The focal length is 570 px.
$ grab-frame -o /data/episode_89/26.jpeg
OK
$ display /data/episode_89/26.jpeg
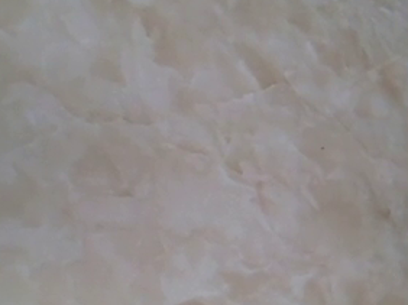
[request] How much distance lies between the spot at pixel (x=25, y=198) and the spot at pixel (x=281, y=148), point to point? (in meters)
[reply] 0.191
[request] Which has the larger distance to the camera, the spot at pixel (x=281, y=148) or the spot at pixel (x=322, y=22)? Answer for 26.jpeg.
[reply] spot at pixel (x=322, y=22)
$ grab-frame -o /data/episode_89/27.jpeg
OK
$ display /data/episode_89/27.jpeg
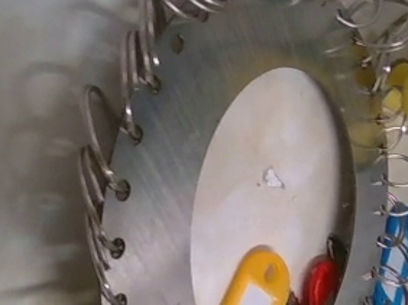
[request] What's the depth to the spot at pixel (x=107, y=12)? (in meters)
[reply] 0.122
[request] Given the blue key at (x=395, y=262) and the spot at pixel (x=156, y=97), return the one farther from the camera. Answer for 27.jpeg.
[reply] blue key at (x=395, y=262)
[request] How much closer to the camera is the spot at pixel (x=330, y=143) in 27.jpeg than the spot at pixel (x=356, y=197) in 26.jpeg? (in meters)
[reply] 0.235
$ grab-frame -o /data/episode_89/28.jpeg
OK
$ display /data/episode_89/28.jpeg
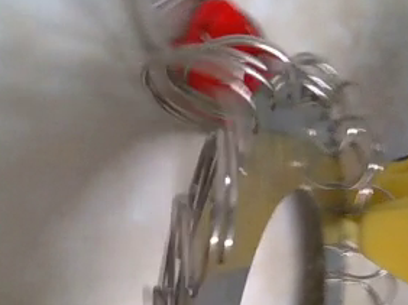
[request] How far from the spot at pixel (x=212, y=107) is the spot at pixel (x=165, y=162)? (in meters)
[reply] 0.018
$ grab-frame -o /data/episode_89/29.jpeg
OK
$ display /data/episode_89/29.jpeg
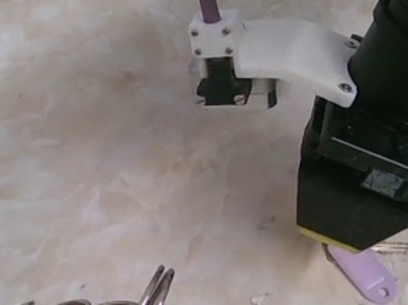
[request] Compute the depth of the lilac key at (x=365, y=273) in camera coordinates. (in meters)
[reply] 0.324
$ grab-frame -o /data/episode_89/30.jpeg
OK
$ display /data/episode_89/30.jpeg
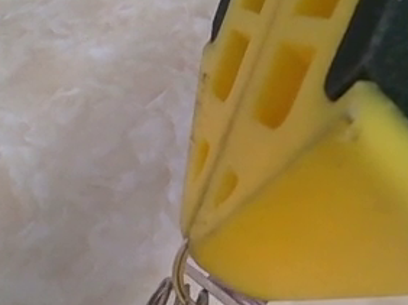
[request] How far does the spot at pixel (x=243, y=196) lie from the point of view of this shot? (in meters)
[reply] 0.069
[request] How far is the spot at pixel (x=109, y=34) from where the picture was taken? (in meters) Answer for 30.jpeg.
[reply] 0.447
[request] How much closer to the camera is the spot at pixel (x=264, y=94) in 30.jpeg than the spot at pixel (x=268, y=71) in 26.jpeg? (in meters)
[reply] 0.343
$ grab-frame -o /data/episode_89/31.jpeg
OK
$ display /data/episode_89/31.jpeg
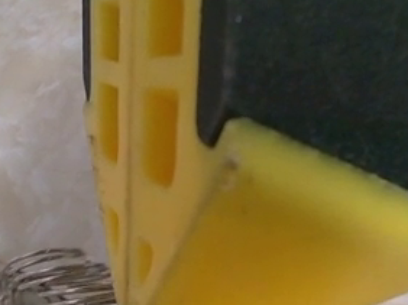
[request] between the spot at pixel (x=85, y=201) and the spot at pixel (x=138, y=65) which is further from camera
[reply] spot at pixel (x=85, y=201)
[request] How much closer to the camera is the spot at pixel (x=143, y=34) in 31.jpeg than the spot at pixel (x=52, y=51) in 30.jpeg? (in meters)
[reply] 0.368
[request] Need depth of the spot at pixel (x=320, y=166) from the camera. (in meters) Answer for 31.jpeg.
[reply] 0.048
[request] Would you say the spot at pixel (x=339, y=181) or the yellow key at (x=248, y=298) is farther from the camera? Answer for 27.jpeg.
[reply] spot at pixel (x=339, y=181)
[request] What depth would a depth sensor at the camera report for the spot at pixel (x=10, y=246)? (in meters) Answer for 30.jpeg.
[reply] 0.302
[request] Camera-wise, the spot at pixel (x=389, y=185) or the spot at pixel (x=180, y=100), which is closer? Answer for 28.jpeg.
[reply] spot at pixel (x=180, y=100)
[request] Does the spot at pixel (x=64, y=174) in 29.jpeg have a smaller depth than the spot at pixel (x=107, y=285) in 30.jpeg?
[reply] nope
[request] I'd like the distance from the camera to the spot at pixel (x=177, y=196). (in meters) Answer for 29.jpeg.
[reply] 0.347
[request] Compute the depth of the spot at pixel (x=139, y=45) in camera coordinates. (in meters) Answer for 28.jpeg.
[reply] 0.116
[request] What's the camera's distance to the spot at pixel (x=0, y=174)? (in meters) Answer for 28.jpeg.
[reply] 0.094
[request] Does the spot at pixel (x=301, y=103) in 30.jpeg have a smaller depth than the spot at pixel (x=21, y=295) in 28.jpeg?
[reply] yep
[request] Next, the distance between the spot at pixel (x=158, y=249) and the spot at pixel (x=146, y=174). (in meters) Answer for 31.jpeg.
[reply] 0.009
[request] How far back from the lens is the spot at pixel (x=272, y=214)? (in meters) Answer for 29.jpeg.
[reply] 0.347
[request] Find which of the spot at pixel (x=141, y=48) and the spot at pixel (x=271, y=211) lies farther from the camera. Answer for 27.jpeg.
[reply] spot at pixel (x=271, y=211)
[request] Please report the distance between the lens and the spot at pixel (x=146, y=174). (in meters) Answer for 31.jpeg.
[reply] 0.063
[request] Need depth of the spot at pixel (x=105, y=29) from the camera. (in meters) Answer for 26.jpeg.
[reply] 0.332
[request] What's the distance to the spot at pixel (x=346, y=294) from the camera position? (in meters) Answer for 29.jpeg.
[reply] 0.315
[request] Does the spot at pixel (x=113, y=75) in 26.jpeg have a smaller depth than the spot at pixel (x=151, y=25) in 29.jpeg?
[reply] yep
